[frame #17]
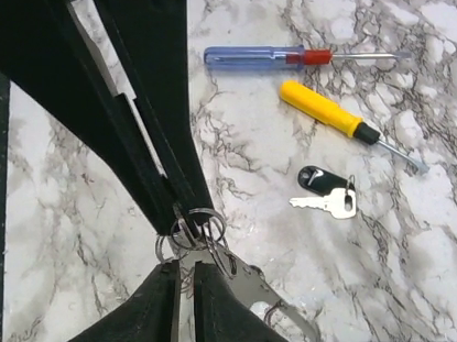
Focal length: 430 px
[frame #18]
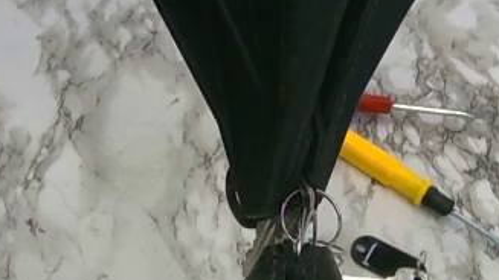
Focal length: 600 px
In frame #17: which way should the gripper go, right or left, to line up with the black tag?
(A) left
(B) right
(B)
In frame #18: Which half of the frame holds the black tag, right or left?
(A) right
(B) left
(A)
